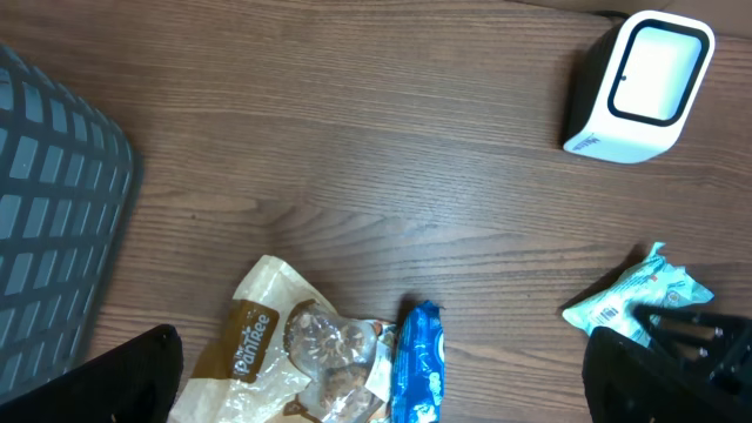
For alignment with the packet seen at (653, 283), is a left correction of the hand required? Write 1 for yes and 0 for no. 0
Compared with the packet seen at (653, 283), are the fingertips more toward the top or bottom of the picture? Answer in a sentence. The fingertips are closer to the bottom edge than the packet seen at (653, 283).
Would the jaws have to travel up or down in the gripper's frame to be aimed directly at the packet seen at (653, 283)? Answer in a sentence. For pointing at the packet seen at (653, 283), the required vertical shift in the gripper's frame is down.
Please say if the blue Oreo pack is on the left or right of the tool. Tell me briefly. Right!
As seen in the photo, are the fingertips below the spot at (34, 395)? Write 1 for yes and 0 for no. 0.
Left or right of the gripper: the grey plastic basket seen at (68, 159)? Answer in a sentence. The answer is left.
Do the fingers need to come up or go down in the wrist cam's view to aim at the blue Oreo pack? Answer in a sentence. The answer is down.
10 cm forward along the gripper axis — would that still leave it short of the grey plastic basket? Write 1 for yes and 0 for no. 1
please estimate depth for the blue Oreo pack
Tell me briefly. Roughly 35.0 cm from the viewpoint.
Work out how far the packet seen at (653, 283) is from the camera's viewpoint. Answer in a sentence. The packet seen at (653, 283) sits about 37.7 cm away.
